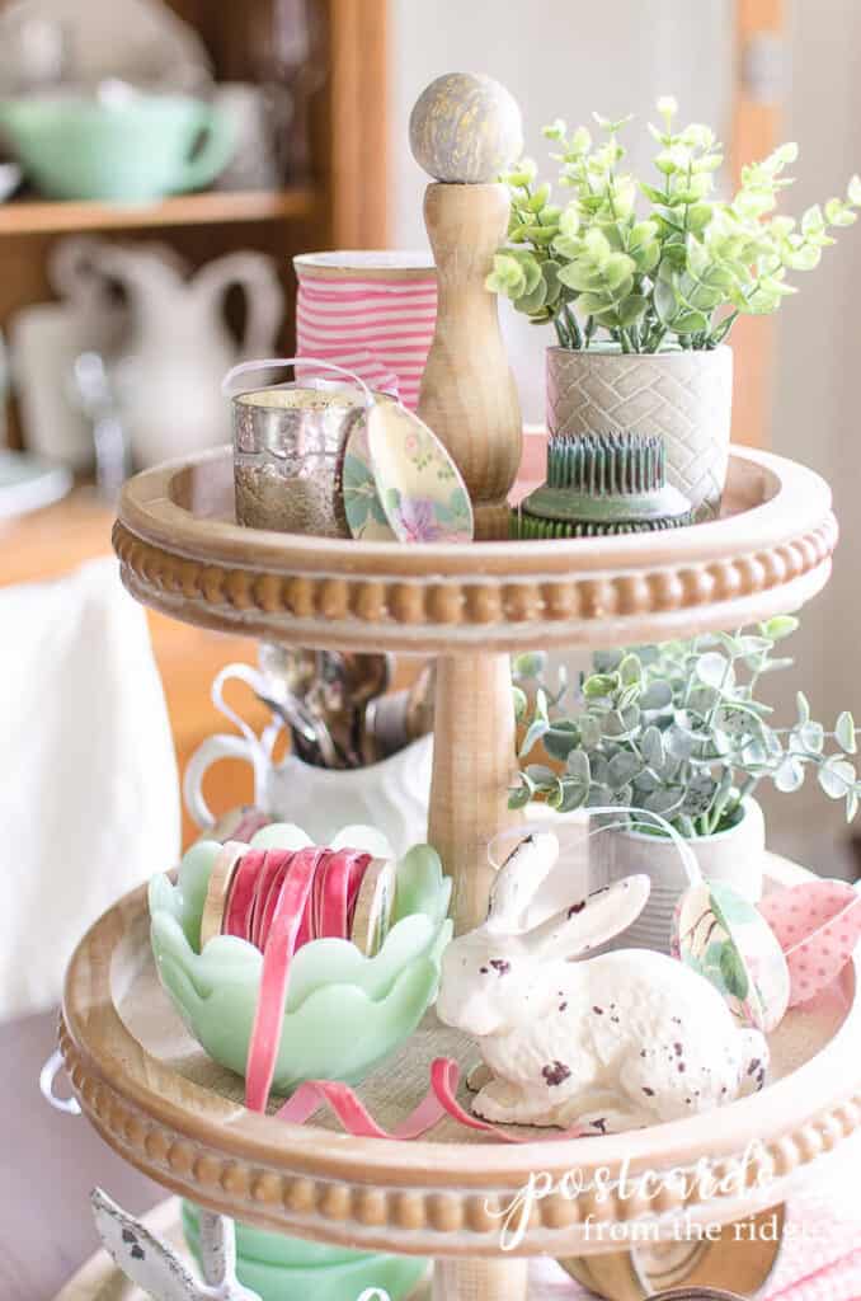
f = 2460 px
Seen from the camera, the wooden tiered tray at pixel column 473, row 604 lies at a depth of 36.7in.
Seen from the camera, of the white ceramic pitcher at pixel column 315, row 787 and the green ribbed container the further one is the white ceramic pitcher.
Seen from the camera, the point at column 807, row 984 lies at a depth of 42.7in.
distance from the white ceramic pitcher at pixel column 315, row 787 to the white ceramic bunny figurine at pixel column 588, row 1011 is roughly 11.6in
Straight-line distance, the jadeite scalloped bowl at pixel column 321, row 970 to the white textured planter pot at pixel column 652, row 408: 10.9in.
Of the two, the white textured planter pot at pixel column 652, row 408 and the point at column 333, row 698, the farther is the point at column 333, row 698.
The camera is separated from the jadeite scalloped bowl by 40.1in.
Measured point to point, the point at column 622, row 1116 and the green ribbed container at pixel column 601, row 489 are 10.0in apart.
